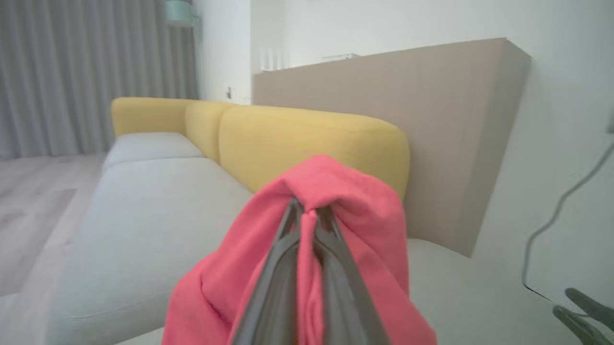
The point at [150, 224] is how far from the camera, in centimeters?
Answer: Approximately 62.5 cm.
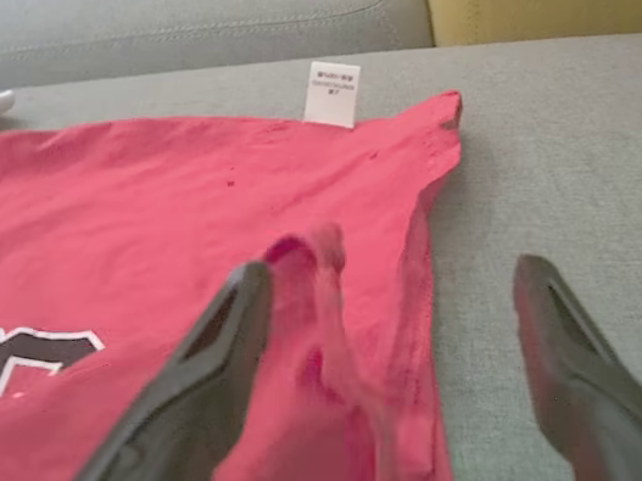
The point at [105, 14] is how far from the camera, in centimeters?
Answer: Approximately 57.5 cm.
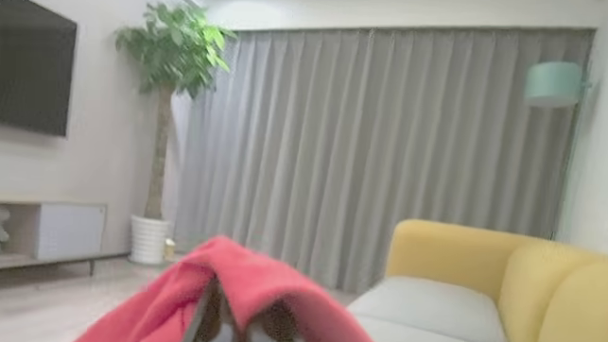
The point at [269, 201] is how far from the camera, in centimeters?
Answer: Approximately 408.0 cm.
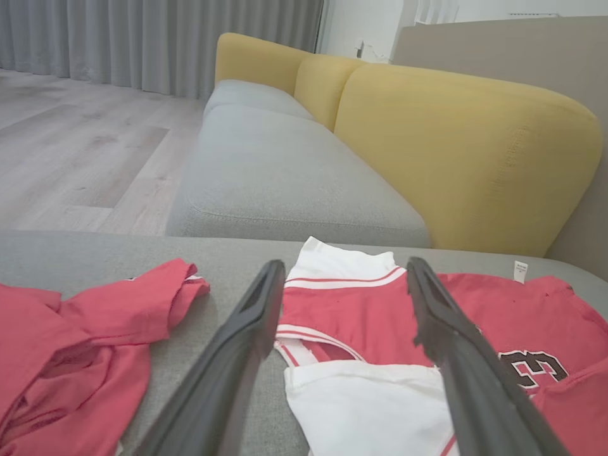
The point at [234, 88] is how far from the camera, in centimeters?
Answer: Approximately 203.4 cm.
